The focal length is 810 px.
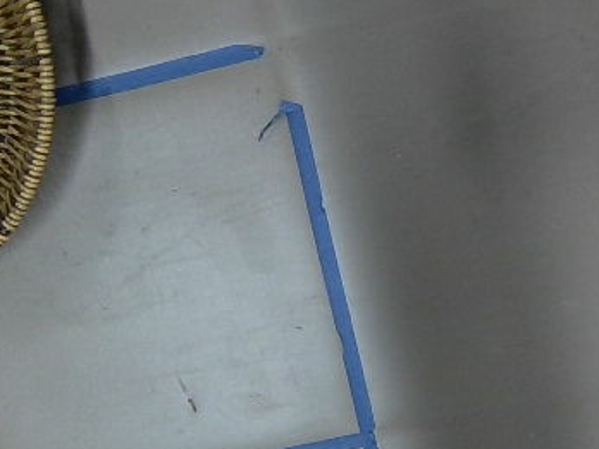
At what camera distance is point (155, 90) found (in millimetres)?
449

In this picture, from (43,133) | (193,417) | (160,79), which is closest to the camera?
(43,133)

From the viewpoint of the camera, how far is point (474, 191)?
0.444 m

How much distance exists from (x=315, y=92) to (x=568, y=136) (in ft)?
0.458

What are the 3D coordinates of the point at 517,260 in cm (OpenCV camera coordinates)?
(12.3, 2.0, 44.8)

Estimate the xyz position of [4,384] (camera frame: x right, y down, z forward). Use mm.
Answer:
(-177, 96, 487)

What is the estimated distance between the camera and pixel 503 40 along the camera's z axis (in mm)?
428

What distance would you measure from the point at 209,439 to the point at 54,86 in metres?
0.221

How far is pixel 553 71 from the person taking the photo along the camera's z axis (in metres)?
0.429

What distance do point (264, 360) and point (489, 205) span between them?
158 mm

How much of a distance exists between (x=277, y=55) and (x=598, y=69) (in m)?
0.171

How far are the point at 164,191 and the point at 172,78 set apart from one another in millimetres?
62

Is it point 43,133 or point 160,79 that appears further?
point 160,79

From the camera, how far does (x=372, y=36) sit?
1.424ft

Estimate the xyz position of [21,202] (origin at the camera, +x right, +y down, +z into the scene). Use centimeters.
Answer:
(-14.2, -1.1, 42.1)

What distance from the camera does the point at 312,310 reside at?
464mm

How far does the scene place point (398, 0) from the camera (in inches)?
16.91

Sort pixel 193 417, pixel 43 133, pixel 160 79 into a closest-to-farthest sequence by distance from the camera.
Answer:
1. pixel 43 133
2. pixel 160 79
3. pixel 193 417

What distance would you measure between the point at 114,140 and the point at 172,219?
0.054 m

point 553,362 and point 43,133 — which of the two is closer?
point 43,133

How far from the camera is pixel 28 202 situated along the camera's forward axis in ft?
1.385

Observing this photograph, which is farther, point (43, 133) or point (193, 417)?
point (193, 417)

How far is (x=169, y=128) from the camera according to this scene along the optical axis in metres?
0.452
